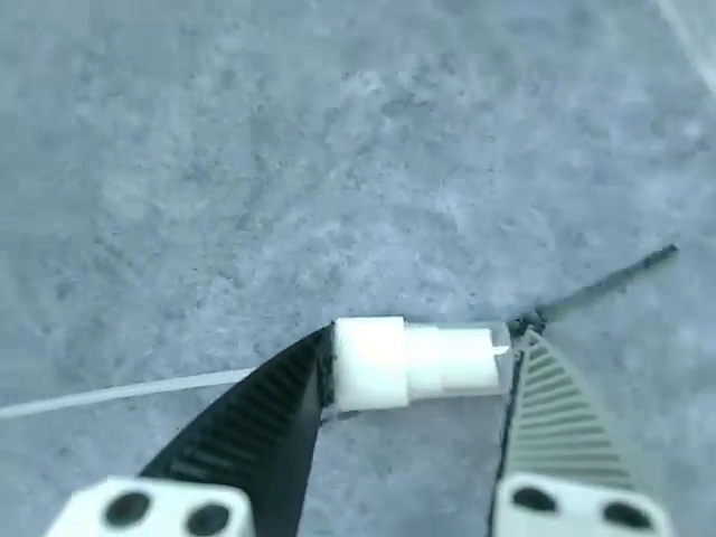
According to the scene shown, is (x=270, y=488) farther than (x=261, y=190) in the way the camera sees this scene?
No

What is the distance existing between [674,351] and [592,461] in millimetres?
60

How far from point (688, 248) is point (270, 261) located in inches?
3.92

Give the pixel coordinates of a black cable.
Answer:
(615, 285)

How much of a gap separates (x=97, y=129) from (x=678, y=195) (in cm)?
13.6

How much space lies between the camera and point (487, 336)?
0.127 m

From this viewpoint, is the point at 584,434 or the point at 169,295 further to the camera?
the point at 169,295

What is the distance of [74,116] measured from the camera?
12.4 centimetres

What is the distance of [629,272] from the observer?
0.391 ft

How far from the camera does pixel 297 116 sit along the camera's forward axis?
0.116 m

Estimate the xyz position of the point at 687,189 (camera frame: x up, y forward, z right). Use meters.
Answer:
(0.017, 0.109, 0.071)

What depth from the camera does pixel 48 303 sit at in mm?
151

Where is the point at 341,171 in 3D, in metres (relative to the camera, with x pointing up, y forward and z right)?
(0.023, 0.120, -0.004)

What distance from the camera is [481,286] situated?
12.7cm

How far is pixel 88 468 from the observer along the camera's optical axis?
0.592 feet

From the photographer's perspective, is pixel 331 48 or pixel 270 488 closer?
pixel 270 488

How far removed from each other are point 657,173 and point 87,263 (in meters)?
0.145

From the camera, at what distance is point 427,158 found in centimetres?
11.5
